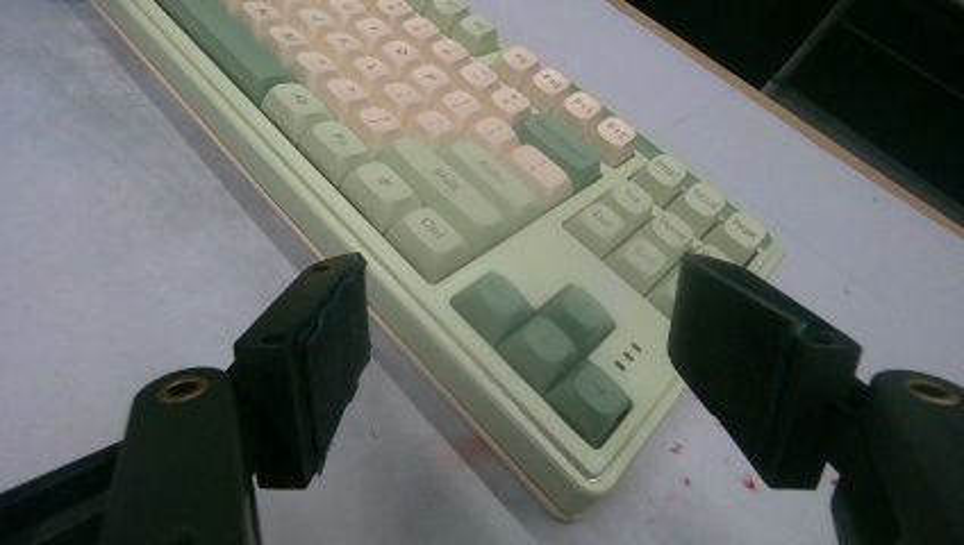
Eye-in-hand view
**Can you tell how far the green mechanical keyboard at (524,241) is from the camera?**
16.9 centimeters

